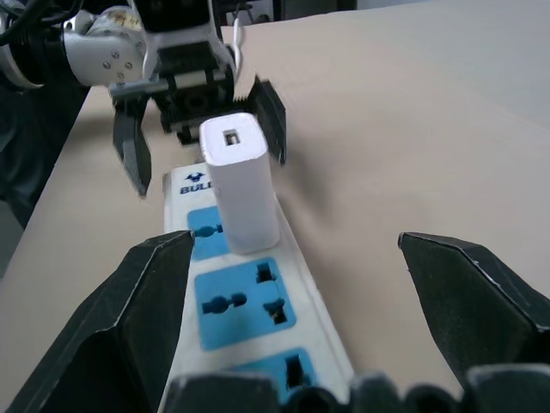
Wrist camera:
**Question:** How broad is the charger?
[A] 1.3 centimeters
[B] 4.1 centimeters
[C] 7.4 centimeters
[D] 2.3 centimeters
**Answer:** D

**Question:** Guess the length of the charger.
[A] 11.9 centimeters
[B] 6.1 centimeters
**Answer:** B

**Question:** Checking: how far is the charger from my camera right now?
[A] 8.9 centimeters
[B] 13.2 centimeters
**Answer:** B

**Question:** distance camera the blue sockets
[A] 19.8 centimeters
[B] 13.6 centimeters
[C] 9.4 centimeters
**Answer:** B

